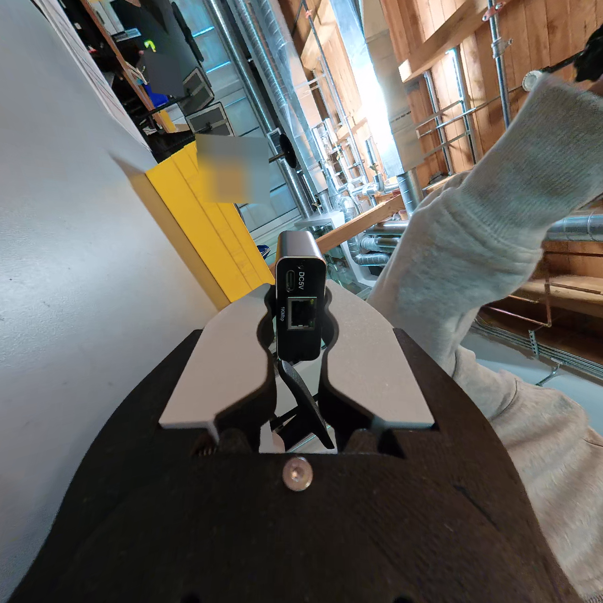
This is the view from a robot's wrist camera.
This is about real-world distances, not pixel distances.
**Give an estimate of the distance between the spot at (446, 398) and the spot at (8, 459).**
115 mm

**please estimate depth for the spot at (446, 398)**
68 mm

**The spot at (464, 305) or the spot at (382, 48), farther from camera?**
The spot at (382, 48)

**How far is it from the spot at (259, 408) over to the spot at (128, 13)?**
7138 mm

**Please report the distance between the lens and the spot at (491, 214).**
163 mm

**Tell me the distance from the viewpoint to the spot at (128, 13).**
4310 mm

